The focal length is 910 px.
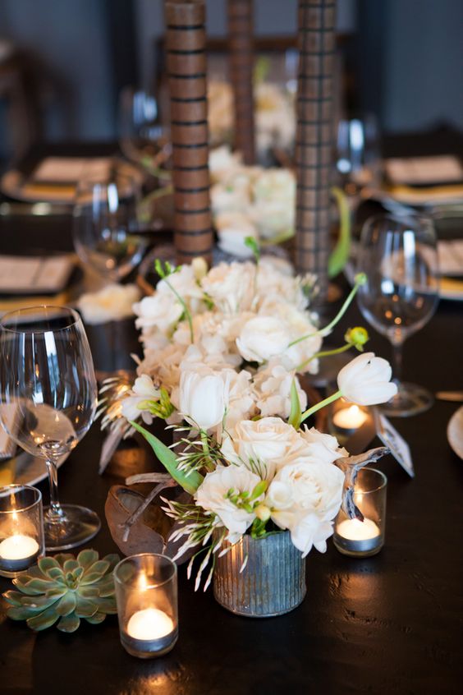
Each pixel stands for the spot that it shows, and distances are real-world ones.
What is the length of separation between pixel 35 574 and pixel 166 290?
34 cm

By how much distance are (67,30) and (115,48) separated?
0.60 metres

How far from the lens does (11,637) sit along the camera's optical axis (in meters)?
0.74

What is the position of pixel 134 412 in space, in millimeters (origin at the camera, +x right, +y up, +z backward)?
(-88, -59, -824)

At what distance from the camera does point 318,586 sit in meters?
0.79

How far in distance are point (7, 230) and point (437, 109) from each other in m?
3.14

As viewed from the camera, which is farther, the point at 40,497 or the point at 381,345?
the point at 381,345

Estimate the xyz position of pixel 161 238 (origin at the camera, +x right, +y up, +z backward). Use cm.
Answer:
(-12, 19, -163)

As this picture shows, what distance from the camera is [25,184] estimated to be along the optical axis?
221 centimetres

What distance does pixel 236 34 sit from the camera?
203 centimetres

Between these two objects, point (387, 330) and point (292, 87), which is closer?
point (387, 330)

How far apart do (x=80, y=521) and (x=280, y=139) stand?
1.59 m

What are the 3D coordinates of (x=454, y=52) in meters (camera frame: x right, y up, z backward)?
(1.06, 1.41, -4.36)

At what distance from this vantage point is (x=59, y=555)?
0.81 metres

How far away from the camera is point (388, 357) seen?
1.27 m

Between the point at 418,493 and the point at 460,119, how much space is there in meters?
3.78

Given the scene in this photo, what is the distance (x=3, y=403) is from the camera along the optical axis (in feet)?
2.68

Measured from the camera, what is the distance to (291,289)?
1.01 m

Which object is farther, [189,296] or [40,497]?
[189,296]

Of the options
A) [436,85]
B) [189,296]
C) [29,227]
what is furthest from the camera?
[436,85]

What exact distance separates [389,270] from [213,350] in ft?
1.27

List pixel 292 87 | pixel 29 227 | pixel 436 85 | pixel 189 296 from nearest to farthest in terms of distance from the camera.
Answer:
pixel 189 296 → pixel 29 227 → pixel 292 87 → pixel 436 85

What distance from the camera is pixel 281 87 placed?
2566 millimetres
